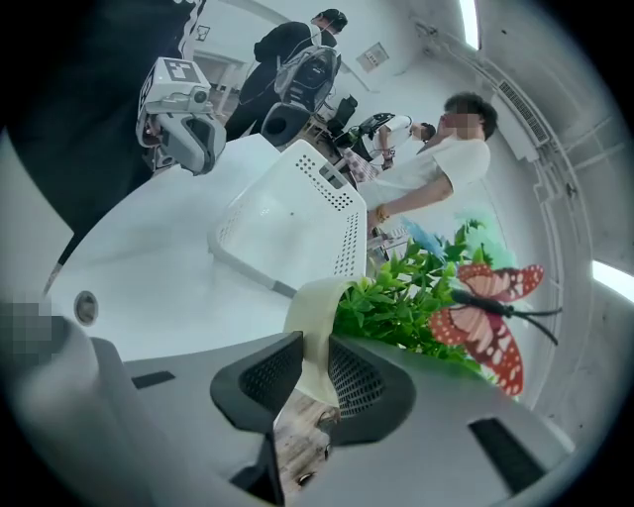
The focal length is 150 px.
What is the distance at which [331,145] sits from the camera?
9.288 feet

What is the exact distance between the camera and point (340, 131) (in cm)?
255.3

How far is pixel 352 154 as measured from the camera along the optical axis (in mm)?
1258
